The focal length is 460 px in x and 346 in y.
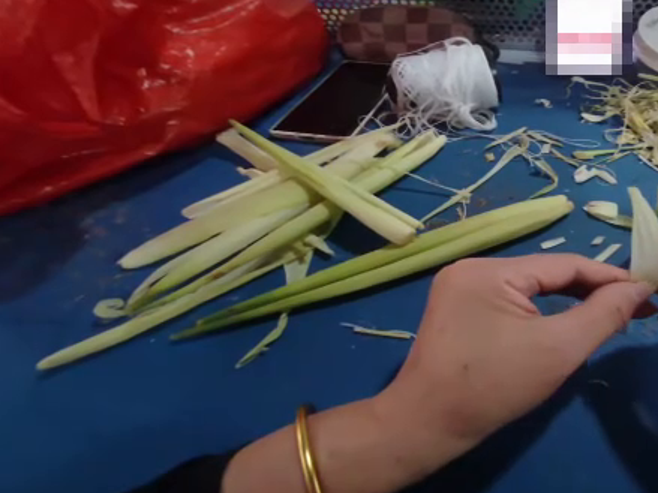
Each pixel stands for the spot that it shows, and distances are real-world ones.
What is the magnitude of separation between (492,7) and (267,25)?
254 mm

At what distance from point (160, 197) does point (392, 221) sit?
0.21 meters

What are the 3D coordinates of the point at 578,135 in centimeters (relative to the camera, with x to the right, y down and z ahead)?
(21.0, -12.8, 36.2)

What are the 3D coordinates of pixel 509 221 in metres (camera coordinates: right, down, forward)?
(0.115, -0.019, 0.297)

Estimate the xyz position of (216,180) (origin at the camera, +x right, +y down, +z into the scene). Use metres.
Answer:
(-0.085, -0.074, 0.451)

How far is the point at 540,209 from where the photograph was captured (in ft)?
0.97

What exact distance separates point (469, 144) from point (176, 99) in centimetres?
22.2

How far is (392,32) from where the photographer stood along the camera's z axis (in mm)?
471

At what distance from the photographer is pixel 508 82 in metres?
0.44

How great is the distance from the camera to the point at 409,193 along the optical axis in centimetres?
37.3

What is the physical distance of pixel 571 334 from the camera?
163 millimetres

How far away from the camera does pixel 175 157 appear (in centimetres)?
48.0

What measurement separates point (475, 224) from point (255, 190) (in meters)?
0.17

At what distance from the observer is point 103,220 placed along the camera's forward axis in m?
0.44

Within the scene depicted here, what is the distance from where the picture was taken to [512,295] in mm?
173

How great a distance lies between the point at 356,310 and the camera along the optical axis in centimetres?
30.6

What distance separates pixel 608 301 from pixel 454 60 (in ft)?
1.04
